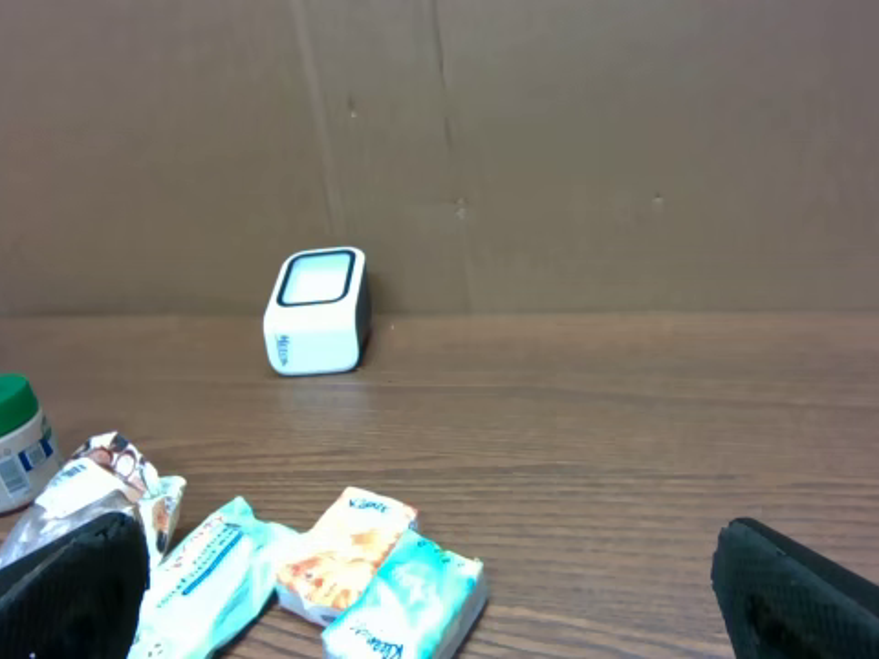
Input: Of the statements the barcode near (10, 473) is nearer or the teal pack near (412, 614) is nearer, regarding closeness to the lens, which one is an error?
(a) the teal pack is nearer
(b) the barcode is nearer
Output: (b) the barcode is nearer
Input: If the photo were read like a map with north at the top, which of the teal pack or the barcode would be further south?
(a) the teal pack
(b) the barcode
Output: (a) the teal pack
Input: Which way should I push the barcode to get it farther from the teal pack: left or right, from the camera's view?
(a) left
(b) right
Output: (a) left
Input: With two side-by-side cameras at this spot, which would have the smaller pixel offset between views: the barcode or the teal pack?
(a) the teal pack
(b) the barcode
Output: (b) the barcode
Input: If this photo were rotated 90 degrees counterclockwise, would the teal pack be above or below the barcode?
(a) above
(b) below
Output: (a) above
